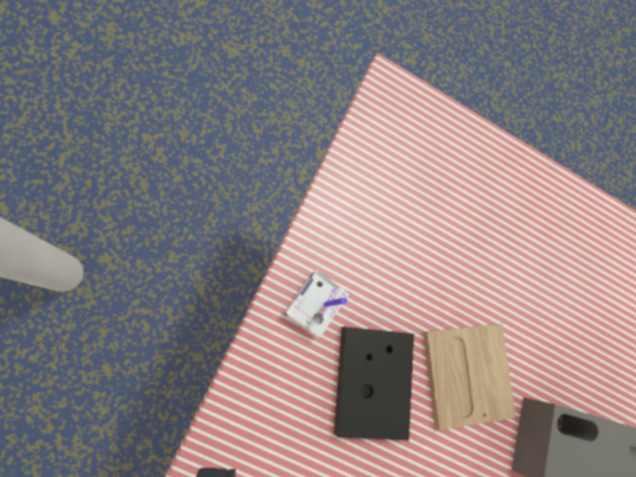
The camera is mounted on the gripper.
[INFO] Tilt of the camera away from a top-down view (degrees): 19°
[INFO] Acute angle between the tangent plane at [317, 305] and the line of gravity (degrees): 90°
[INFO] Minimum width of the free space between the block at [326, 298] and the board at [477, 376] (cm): 11 cm
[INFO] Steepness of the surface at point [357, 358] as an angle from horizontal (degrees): 0°
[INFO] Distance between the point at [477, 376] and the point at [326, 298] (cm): 22 cm
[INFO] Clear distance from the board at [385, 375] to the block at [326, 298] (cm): 2 cm
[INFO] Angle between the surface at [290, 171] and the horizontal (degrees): 0°
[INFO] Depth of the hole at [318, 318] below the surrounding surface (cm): 1 cm
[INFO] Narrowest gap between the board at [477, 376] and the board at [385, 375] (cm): 2 cm
